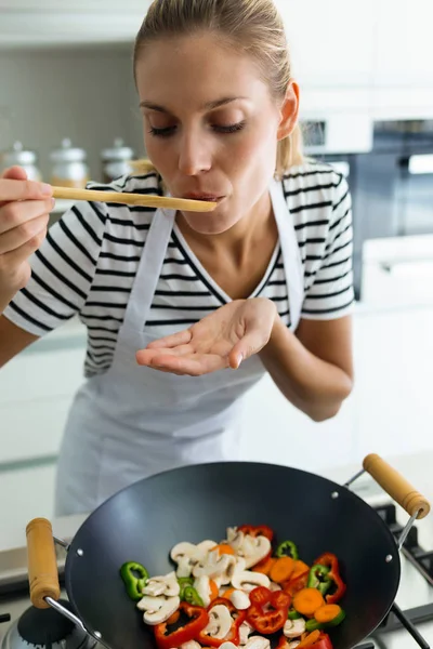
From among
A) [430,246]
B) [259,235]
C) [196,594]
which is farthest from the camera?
[430,246]

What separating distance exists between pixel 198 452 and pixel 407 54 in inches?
50.9

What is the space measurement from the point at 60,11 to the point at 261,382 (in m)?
1.06

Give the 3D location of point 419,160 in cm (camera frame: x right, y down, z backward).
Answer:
(58, -47, -194)

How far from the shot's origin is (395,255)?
201 centimetres

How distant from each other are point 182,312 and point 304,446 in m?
1.14

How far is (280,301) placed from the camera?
102cm

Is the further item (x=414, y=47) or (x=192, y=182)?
(x=414, y=47)

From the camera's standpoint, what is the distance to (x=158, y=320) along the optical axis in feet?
3.21

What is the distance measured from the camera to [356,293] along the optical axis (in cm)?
197

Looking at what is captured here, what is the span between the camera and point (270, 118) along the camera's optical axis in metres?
0.83

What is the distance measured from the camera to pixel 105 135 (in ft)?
6.54

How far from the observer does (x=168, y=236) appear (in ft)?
3.08

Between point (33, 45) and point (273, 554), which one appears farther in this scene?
point (33, 45)

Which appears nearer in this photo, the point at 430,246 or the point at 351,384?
the point at 351,384

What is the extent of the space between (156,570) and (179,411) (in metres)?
0.38

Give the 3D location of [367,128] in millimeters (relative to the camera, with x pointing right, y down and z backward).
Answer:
(408, -530, -1833)

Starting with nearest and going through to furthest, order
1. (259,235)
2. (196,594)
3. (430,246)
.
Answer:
(196,594)
(259,235)
(430,246)

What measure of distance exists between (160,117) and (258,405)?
1243 millimetres

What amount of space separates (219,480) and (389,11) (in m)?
1.46

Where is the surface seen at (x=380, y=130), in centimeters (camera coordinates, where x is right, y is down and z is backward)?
(45, -53, -187)

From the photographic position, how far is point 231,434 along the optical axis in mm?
1173

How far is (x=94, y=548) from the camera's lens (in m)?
0.69
